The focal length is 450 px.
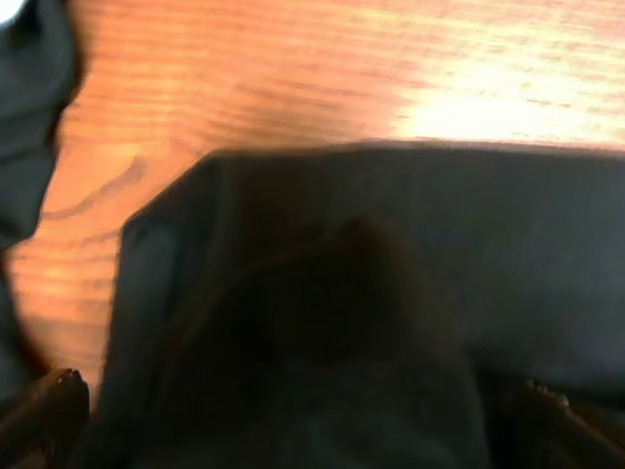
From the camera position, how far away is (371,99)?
5.46 inches

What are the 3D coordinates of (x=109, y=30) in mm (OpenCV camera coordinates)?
(-67, -66, 144)

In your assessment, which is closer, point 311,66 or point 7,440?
point 7,440

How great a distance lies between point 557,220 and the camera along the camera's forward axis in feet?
0.45

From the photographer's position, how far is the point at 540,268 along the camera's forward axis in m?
0.14

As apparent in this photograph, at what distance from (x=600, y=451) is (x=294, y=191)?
99 mm

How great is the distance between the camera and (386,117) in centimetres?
13.9

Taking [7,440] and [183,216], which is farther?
[183,216]

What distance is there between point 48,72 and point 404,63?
0.356 ft

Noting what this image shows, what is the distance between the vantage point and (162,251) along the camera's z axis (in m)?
0.14

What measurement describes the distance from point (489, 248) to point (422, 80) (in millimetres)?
55

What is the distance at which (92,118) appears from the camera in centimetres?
14.5

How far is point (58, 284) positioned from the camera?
14.9cm

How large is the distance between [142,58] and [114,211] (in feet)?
0.17

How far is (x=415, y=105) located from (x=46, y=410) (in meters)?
0.12

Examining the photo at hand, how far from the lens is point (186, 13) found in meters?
0.14

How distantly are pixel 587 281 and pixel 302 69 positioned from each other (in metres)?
0.11

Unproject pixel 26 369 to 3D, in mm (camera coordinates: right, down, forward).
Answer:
(-94, 44, 144)

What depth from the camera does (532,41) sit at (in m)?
0.13

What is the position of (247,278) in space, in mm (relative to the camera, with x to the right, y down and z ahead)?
(-20, 13, 137)
